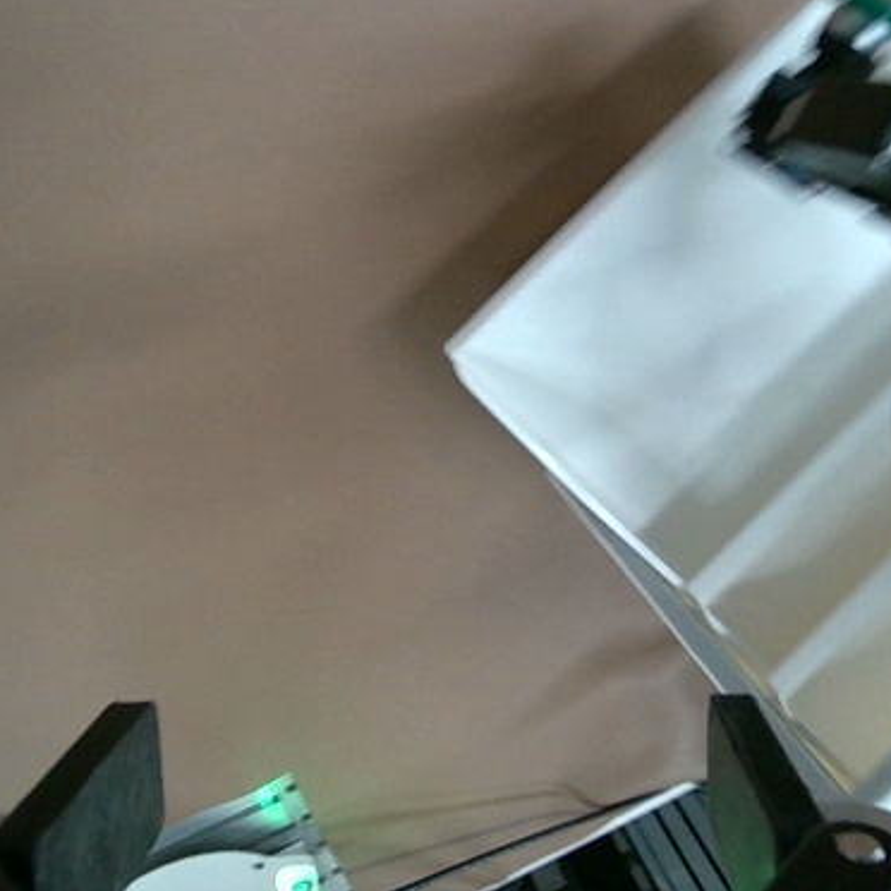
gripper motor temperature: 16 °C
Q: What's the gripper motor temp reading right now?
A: 16 °C
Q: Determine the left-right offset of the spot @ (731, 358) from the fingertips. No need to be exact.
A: 14 cm right.
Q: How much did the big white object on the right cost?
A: Can't tell from a photo.
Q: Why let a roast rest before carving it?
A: Resting lets the juices settle back into the meat so fewer run out when it's cut.
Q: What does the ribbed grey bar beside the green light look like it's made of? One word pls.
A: Metal
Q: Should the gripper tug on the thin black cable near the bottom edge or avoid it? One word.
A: Avoid
